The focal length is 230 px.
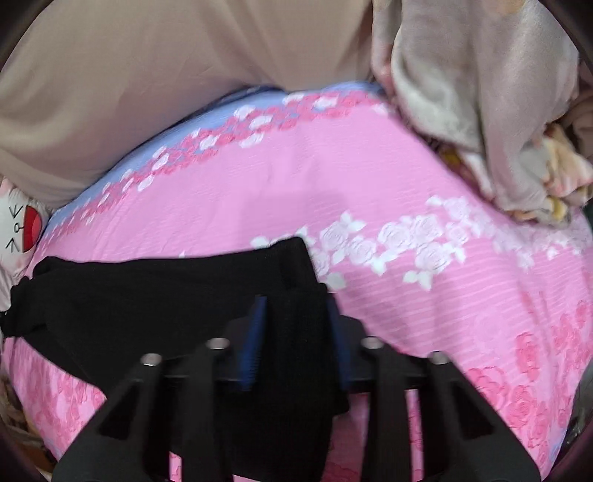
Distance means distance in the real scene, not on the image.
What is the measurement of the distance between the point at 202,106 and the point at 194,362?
47.3cm

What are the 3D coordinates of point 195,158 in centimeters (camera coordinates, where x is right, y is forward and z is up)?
(-14.3, 28.8, 11.9)

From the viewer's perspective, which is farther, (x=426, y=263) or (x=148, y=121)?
(x=148, y=121)

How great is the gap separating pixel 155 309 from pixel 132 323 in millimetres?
28

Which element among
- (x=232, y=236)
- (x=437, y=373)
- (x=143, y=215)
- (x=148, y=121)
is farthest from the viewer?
(x=148, y=121)

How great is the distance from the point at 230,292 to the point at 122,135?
0.502m

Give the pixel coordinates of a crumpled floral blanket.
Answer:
(482, 104)

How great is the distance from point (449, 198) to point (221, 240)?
202mm

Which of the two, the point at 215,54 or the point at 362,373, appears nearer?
the point at 362,373

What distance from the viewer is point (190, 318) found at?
14.6cm

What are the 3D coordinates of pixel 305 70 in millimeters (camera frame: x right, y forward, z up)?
(15, 302, 287)

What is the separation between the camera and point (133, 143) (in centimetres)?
41.0

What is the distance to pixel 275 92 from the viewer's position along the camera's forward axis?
356 millimetres

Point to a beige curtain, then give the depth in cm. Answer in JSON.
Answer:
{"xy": [167, 74], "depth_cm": 28.5}

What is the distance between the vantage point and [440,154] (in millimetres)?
213

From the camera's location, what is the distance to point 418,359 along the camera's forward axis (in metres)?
0.074

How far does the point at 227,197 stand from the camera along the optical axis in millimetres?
223

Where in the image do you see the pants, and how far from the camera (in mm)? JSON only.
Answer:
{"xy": [148, 293], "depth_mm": 167}

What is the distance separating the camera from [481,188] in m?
0.179

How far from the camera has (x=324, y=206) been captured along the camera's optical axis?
0.608 ft
